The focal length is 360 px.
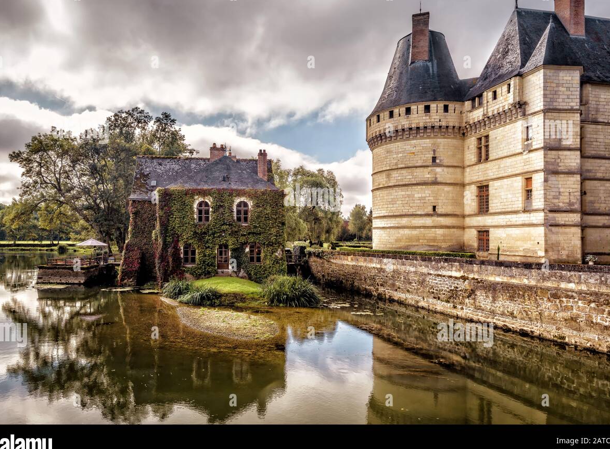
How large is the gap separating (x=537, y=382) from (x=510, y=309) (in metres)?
4.82

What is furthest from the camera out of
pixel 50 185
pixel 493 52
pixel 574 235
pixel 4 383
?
pixel 50 185

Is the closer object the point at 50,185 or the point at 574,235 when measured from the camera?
the point at 574,235

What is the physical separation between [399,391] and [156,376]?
20.6 feet

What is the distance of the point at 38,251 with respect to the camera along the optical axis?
5989 centimetres

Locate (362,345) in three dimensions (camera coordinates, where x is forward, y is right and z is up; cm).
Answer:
(1297, 206, -433)

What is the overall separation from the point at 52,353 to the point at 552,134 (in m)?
22.8

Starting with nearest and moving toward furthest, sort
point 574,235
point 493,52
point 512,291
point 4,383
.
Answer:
point 4,383
point 512,291
point 574,235
point 493,52

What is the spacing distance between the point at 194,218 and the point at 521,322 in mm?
18789

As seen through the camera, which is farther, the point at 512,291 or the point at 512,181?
the point at 512,181

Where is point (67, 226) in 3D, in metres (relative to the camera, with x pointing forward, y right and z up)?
(52.34, -33.74, -0.23)

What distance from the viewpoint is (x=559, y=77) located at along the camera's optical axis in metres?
17.7

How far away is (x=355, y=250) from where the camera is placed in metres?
26.1

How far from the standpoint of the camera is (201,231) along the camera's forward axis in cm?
2360

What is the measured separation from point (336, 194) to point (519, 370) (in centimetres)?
3154

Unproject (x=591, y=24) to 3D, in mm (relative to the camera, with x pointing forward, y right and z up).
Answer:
(21193, 16983, 11892)

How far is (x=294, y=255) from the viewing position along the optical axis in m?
31.6

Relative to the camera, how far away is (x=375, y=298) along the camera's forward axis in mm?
22251

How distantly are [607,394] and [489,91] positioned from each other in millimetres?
17470

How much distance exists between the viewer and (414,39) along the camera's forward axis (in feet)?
81.9

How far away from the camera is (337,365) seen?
10904mm

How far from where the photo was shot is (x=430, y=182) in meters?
24.0
